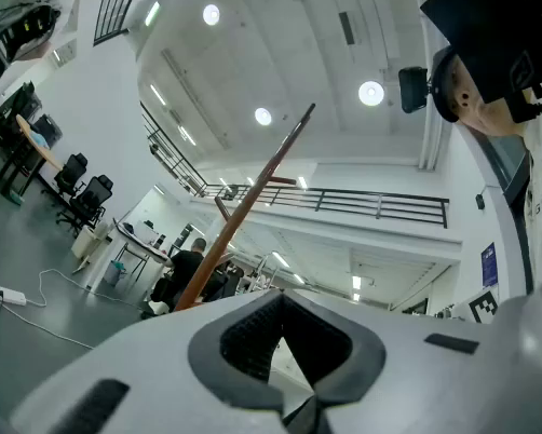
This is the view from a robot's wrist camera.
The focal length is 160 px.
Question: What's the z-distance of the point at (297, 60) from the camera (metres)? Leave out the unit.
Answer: 3.21

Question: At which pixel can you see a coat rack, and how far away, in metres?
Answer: (248, 205), 0.44 m

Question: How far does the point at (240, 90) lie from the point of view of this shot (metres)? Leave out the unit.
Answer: 4.36

